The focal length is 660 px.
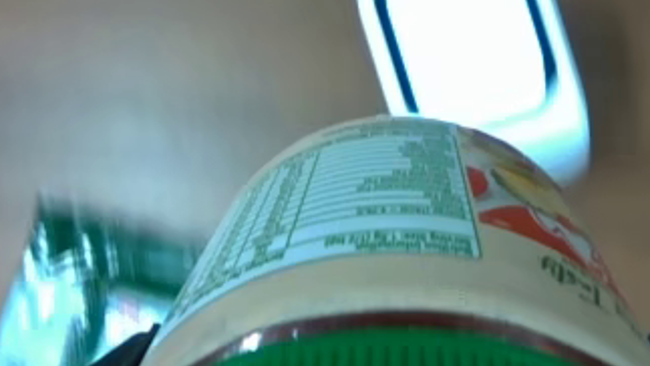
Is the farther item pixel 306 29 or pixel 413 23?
pixel 306 29

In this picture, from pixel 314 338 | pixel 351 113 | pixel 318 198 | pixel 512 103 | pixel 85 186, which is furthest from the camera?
pixel 85 186

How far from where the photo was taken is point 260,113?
40.0 cm

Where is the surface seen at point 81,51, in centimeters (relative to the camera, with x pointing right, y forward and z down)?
(-15.9, 44.5, -8.8)

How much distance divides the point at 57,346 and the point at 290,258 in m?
0.35

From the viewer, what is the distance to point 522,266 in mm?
72

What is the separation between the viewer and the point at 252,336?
0.219 feet

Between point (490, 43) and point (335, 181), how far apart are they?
0.736 feet

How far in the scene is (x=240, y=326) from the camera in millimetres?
69

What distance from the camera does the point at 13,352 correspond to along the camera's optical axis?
1.304ft

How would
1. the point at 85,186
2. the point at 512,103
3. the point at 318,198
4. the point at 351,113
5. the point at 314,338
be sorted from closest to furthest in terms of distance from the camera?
the point at 314,338 → the point at 318,198 → the point at 512,103 → the point at 351,113 → the point at 85,186

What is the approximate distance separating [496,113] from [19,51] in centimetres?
33.3

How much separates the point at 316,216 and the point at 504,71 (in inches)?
9.13

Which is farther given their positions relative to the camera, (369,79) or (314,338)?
(369,79)

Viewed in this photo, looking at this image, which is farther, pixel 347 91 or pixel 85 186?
pixel 85 186

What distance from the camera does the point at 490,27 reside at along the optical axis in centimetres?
29.0

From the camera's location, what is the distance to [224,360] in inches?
2.60

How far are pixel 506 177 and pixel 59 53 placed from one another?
0.42 meters

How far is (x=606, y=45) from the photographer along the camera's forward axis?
349mm

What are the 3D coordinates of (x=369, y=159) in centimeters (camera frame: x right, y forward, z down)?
(0.7, 9.3, -0.3)

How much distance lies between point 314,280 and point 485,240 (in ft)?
0.07

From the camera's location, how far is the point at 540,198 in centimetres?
9.1

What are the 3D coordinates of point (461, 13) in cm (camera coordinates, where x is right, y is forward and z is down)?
(6.4, 29.2, -7.9)
